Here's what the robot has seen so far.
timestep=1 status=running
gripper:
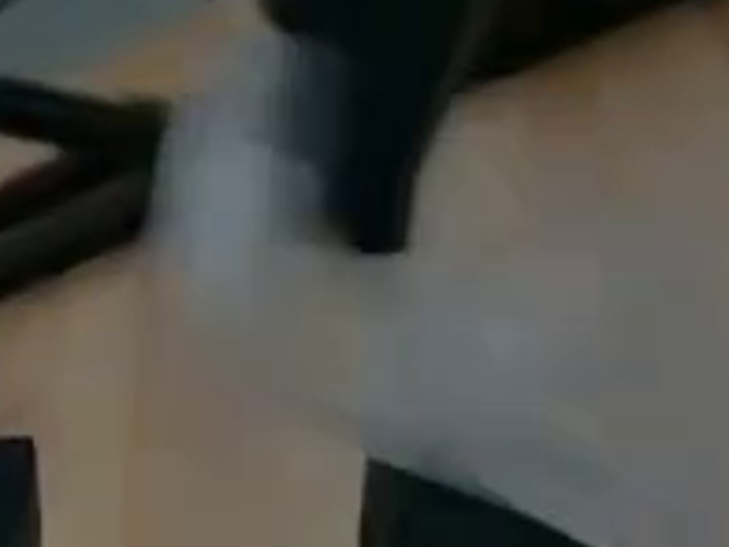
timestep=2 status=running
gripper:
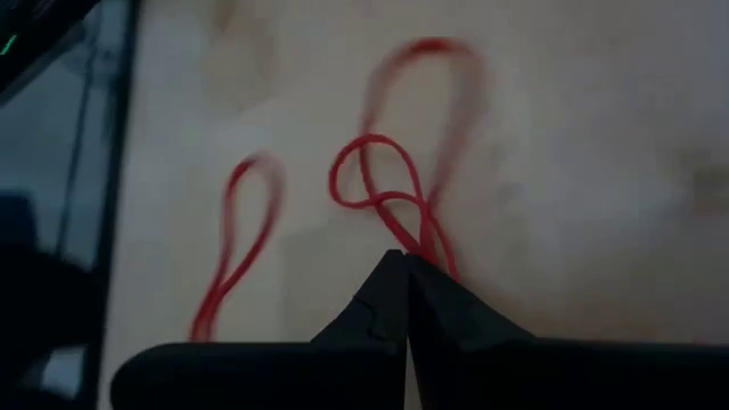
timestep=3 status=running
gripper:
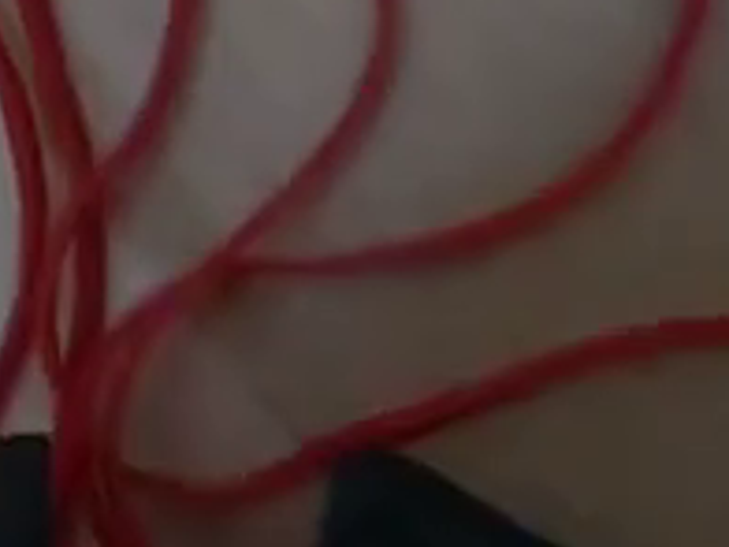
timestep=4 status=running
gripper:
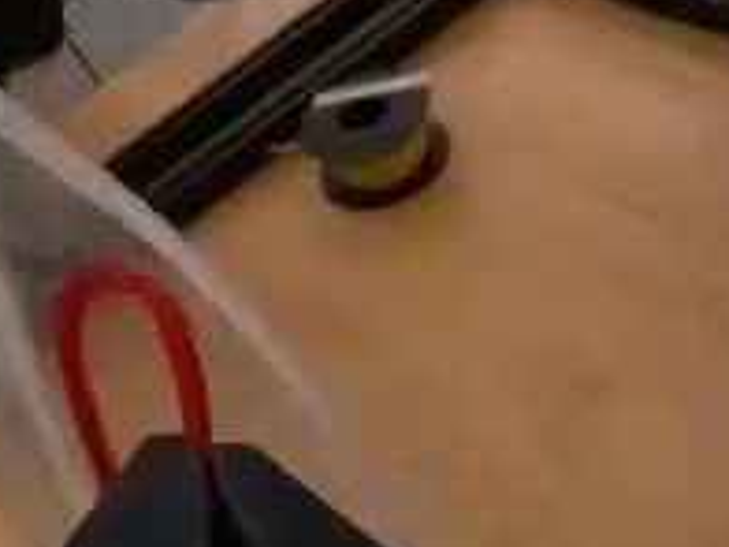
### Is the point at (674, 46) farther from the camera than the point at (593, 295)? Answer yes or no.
yes

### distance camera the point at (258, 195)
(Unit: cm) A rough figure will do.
65 centimetres

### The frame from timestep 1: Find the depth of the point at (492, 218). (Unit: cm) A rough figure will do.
48 centimetres

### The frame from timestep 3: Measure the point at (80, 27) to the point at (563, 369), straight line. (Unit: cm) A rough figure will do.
5 centimetres

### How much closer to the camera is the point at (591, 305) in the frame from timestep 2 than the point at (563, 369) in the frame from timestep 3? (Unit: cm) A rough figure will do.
4 centimetres

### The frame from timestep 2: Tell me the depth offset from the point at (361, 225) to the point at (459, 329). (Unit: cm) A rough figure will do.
-4 centimetres

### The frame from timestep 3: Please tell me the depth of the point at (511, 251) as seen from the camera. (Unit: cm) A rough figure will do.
11 centimetres

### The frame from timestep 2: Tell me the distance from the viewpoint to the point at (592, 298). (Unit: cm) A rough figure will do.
7 centimetres

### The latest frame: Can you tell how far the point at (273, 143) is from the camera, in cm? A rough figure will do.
67 centimetres

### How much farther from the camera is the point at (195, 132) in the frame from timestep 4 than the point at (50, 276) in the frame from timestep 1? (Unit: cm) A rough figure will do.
10 centimetres

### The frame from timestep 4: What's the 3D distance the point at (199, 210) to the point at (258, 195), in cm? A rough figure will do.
3 centimetres

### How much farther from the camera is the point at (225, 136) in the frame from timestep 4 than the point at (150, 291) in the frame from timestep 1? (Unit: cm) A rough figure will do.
13 centimetres

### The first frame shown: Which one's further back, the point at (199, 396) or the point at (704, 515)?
the point at (199, 396)

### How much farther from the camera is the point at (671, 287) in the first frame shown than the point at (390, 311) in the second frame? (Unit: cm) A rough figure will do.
36 centimetres

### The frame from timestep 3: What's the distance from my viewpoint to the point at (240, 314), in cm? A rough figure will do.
11 centimetres

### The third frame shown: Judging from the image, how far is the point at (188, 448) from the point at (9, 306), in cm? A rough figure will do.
2 centimetres

